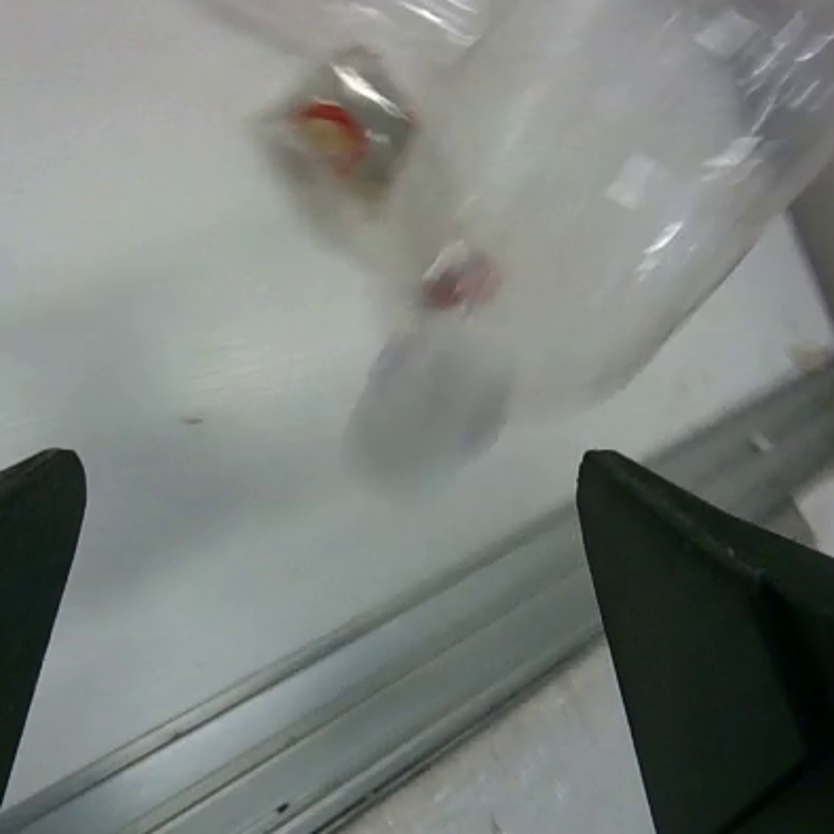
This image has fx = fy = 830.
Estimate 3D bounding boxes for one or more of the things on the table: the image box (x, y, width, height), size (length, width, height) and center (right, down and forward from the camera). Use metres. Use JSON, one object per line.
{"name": "silver snack wrapper", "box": [268, 46, 148, 159], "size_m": [0.070, 0.041, 0.049], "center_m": [-0.035, -0.144, 0.417]}

